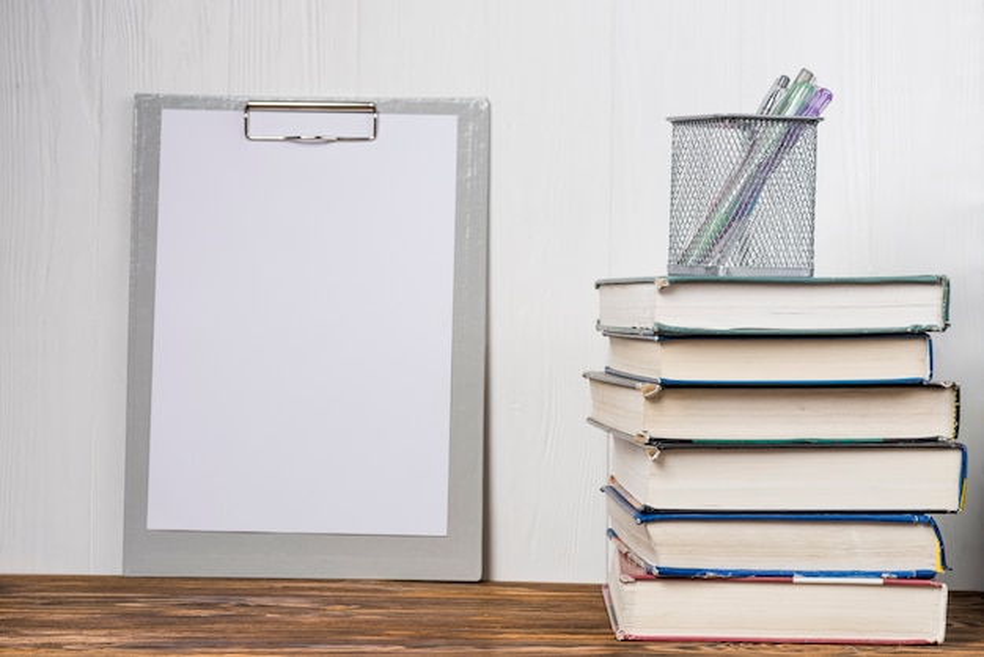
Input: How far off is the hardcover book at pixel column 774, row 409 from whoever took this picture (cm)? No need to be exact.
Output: Its depth is about 99 centimetres.
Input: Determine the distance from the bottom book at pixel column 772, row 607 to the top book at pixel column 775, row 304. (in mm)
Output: It's about 158 millimetres.
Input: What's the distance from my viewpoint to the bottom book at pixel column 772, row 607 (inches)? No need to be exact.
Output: Maybe 39 inches.
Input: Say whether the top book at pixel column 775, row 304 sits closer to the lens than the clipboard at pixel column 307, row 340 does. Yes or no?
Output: Yes.
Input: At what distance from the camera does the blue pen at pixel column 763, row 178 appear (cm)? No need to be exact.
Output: Close to 104 centimetres.
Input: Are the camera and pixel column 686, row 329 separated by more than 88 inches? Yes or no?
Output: No.
